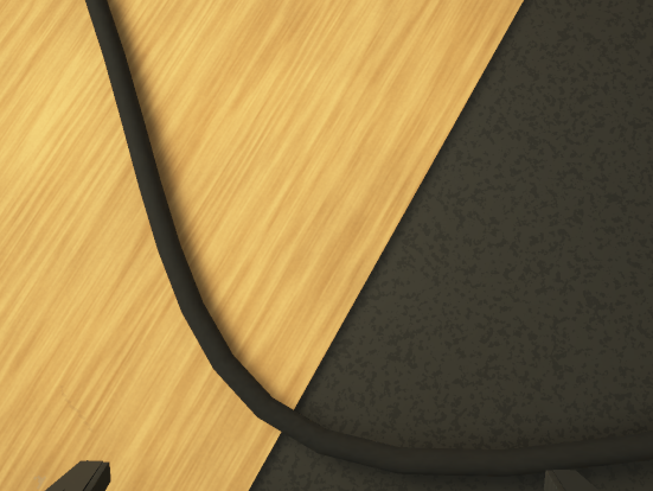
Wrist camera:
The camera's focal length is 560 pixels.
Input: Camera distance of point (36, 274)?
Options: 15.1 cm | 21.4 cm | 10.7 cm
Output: 15.1 cm
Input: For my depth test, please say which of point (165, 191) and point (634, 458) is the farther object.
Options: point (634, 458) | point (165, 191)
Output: point (165, 191)
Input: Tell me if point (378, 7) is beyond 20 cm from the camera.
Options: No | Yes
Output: No
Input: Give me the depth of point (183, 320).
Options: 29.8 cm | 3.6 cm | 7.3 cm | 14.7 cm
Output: 14.7 cm
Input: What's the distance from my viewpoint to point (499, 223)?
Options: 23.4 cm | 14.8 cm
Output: 14.8 cm
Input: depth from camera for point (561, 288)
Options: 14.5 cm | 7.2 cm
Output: 14.5 cm
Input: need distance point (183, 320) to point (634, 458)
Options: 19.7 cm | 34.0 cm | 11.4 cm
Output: 11.4 cm
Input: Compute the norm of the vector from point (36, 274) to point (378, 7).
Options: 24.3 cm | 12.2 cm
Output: 12.2 cm
